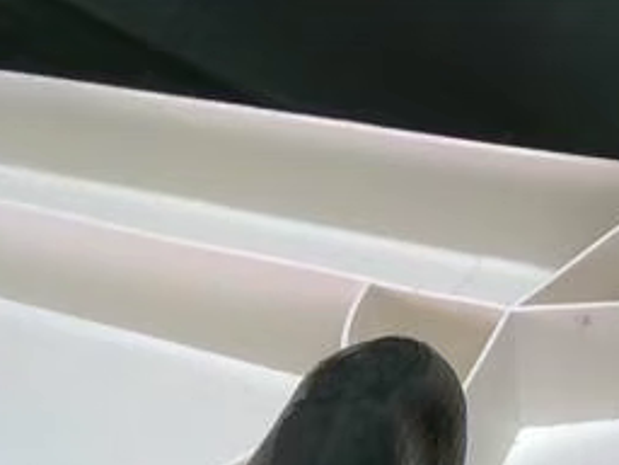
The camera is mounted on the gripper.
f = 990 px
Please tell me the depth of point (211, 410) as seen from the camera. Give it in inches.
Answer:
From the lens, point (211, 410) is about 8.9 inches away.
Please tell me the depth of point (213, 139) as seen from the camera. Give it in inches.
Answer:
From the lens, point (213, 139) is about 10.6 inches away.
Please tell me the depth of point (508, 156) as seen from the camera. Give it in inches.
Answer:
From the lens, point (508, 156) is about 8.8 inches away.
